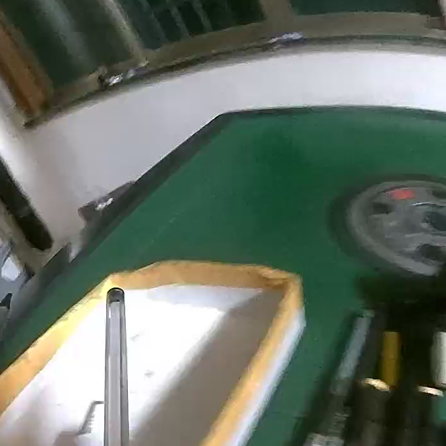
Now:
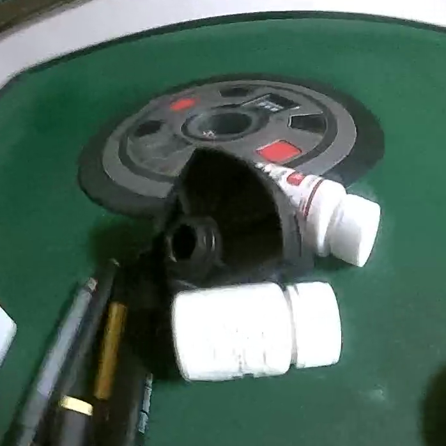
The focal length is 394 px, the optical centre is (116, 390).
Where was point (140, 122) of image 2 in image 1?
[373, 200]
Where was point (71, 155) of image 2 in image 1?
[319, 210]
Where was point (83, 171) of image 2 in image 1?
[335, 227]
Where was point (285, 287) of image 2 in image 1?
out of view
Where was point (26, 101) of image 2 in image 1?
[249, 145]
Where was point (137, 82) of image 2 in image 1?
[357, 159]
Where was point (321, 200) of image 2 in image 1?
out of view
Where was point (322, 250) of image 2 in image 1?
out of view
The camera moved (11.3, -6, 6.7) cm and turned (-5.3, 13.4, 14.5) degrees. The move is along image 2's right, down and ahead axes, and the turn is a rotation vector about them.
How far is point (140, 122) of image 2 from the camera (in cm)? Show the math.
In image 1: (373, 200)
Lens distortion: too large to triangulate
Depth ≈ 27.5 cm
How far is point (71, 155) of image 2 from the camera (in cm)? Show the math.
In image 1: (319, 210)
Lens distortion: too large to triangulate
Depth ≈ 28.9 cm
